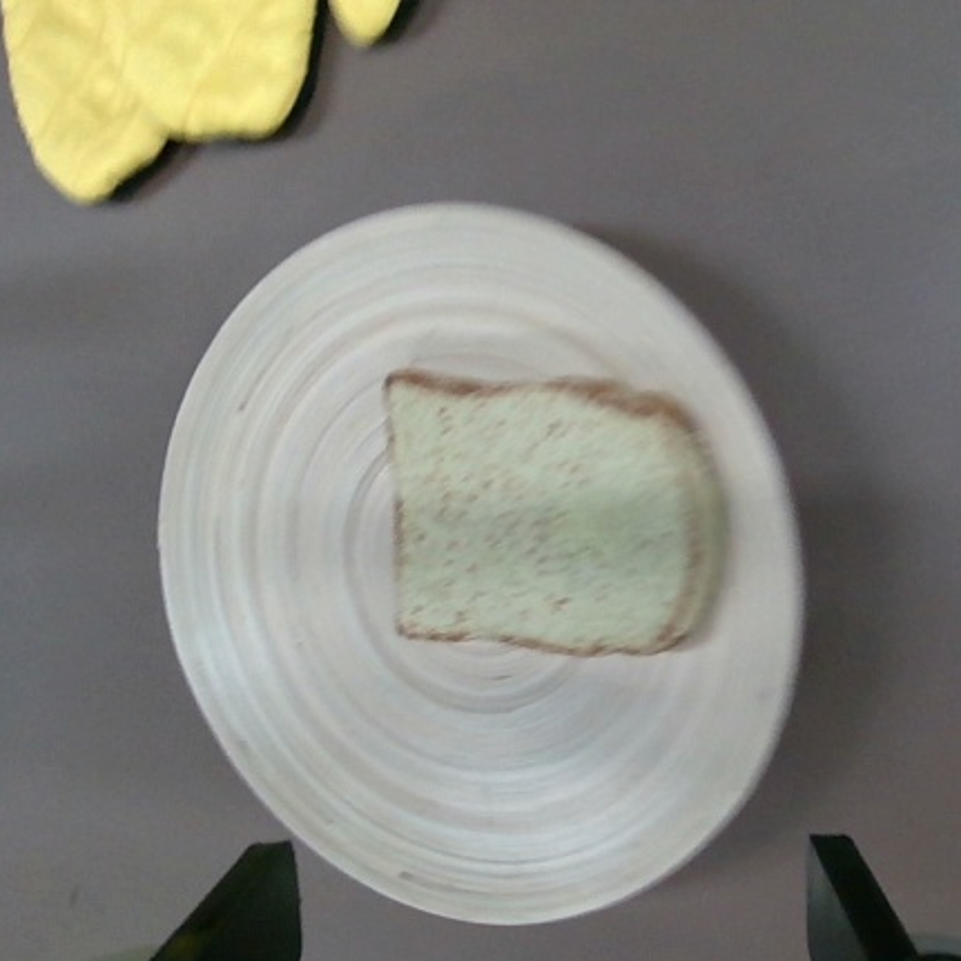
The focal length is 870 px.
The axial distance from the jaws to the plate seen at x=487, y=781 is twenty-two centimetres.
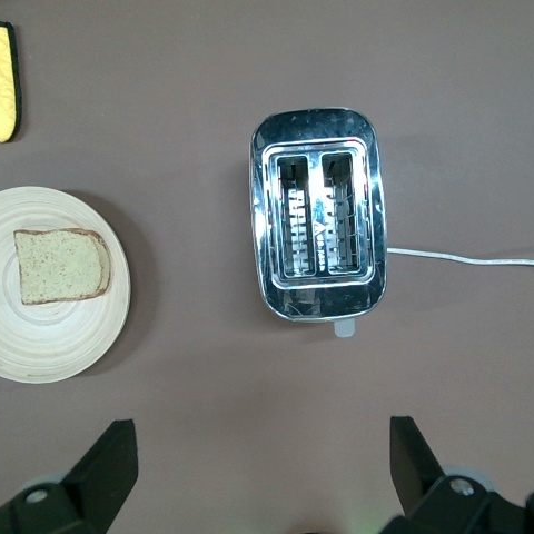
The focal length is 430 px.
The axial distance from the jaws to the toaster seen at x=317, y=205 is thirty-six centimetres.
